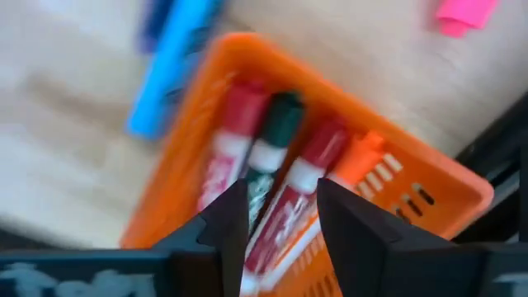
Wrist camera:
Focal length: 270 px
- Turning the photo upside down by flipping it top to bottom, on which side would the blue marker @ (169, 75) appear, left or right?
- Left.
- If this photo were cropped to just its right half, would most of the blue marker @ (169, 75) survive the crop?
- No.
